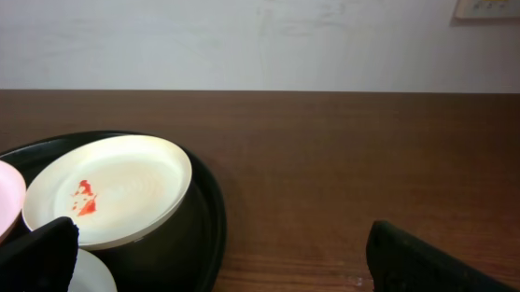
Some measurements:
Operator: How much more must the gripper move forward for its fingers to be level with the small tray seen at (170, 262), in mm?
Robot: 128 mm
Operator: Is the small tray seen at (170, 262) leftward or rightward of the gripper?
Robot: left
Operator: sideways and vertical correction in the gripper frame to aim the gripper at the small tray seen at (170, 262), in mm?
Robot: 47 mm left, then 162 mm down
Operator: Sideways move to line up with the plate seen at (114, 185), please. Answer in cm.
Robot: 13.4 cm left
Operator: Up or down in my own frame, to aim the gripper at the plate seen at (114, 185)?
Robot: down
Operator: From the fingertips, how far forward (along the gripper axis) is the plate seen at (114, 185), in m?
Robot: 0.238 m
